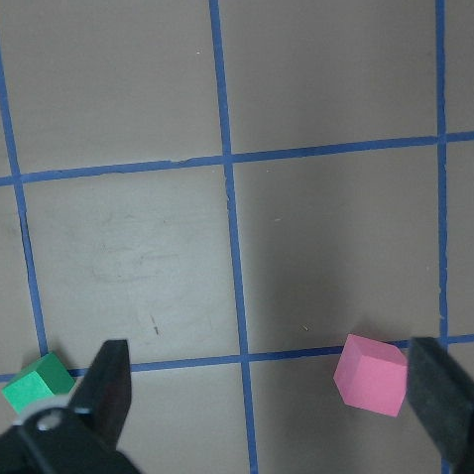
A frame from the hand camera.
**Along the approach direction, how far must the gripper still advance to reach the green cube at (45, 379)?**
31.8 centimeters.

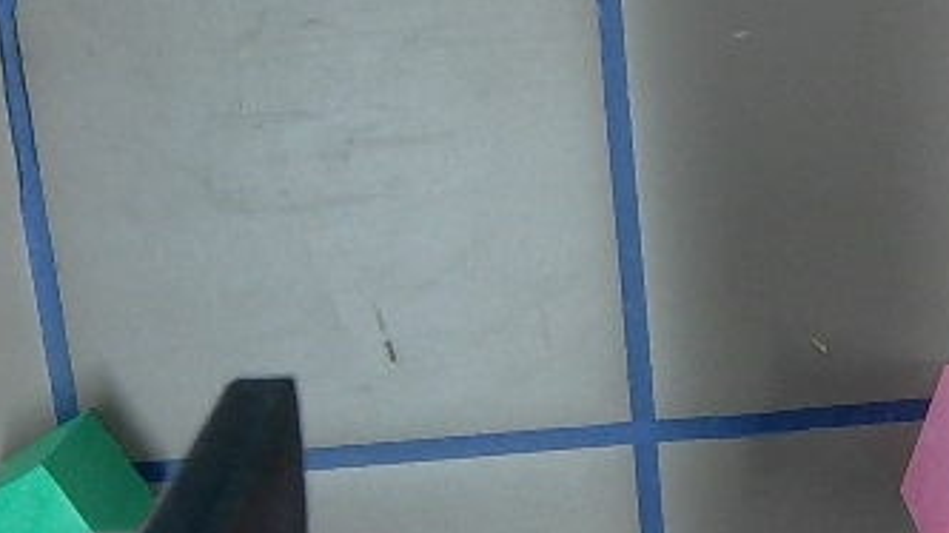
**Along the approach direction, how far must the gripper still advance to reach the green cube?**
32.2 centimeters.

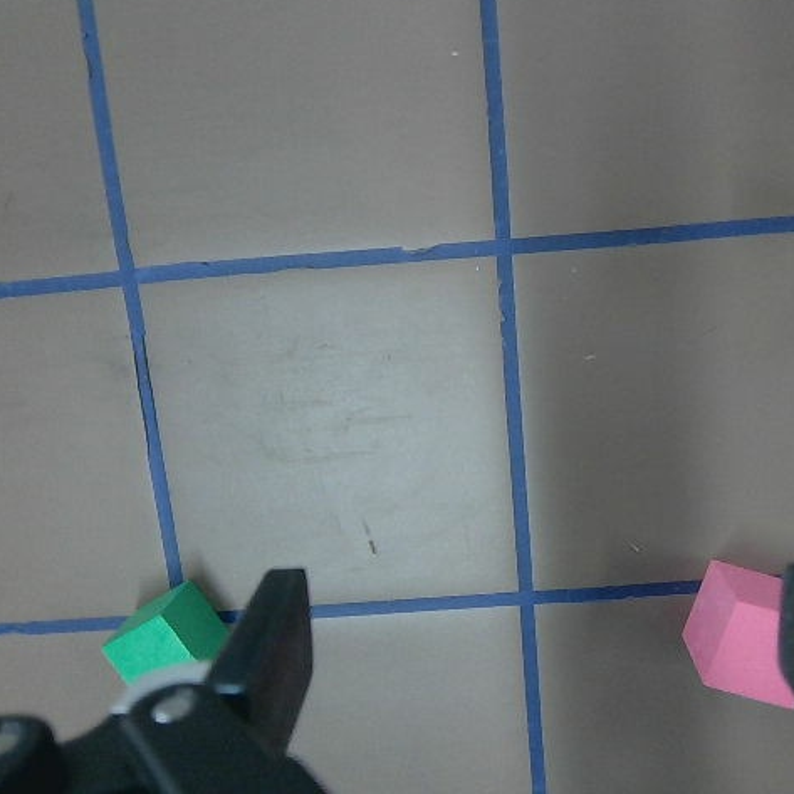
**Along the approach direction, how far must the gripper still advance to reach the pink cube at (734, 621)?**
28.5 centimeters.

